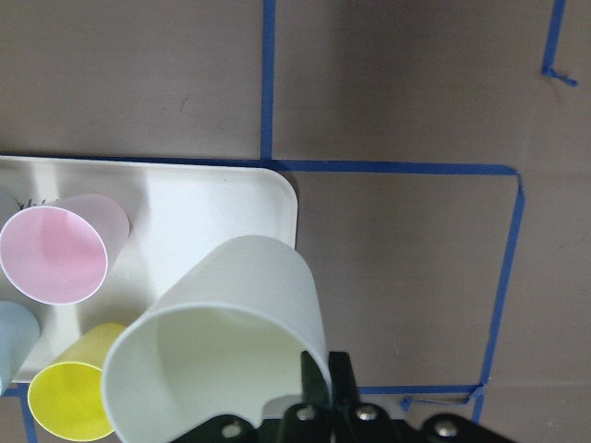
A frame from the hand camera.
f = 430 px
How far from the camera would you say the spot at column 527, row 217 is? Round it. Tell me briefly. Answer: About 41 cm.
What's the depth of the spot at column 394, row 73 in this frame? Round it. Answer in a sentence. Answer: The camera is 36 cm from the spot at column 394, row 73.
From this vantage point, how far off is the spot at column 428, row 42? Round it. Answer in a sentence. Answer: That's 36 cm.
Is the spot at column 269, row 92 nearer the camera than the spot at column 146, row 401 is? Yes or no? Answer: no
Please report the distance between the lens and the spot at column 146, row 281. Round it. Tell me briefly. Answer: Close to 40 cm.
